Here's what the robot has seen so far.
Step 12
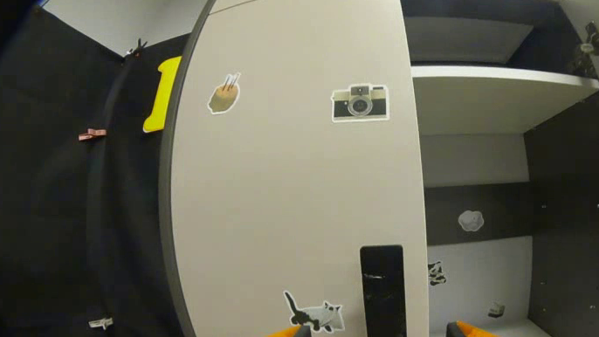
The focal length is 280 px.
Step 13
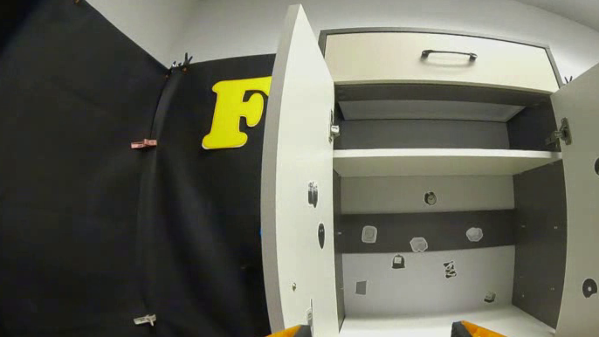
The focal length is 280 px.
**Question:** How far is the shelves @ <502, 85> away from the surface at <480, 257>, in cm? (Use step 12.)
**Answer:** The direct distance between the shelves @ <502, 85> and the surface at <480, 257> works out to 37.8 cm.

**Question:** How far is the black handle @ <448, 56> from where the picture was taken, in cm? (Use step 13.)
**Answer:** The black handle @ <448, 56> has a depth from the camera of 48.8 cm.

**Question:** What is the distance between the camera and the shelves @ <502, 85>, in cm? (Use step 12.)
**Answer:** In camera coordinates, the shelves @ <502, 85> has a depth of 24.2 cm.

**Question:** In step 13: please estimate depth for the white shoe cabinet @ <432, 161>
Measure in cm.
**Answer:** The range from the camera to the white shoe cabinet @ <432, 161> is 53.0 cm.

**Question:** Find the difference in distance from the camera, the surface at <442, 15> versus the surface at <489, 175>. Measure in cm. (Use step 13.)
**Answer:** Subtracting the depth of the surface at <489, 175> from that of the surface at <442, 15> gives 31.5 cm.

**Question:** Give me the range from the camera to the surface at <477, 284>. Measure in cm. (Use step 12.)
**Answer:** The surface at <477, 284> is at a depth of 42.6 cm.

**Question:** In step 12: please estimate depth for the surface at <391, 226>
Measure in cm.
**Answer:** Relative to the camera, the surface at <391, 226> sits at a depth of 20.6 cm.

